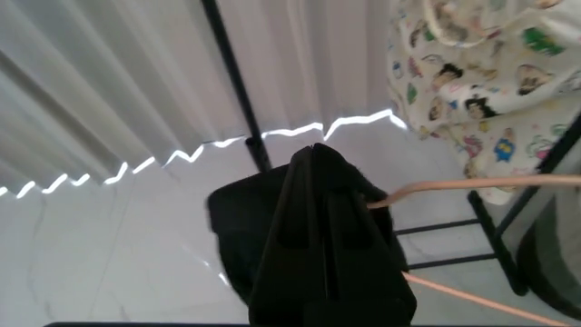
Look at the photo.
1. depth of point (161, 161)
No need to be exact. Tell me briefly.
Point (161, 161) is at a depth of 1.6m.
2. depth of point (470, 90)
No need to be exact. Tell me briefly.
Point (470, 90) is at a depth of 0.5m.
3. depth of point (512, 250)
No need to be exact. Tell me briefly.
Point (512, 250) is at a depth of 1.1m.
4. depth of point (63, 114)
No need to be exact. Tell me briefly.
Point (63, 114) is at a depth of 1.3m.
5. depth of point (85, 150)
No need to be exact. Tell me briefly.
Point (85, 150) is at a depth of 1.4m.
6. depth of point (416, 150)
No need to be exact. Tell me briefly.
Point (416, 150) is at a depth of 1.4m.
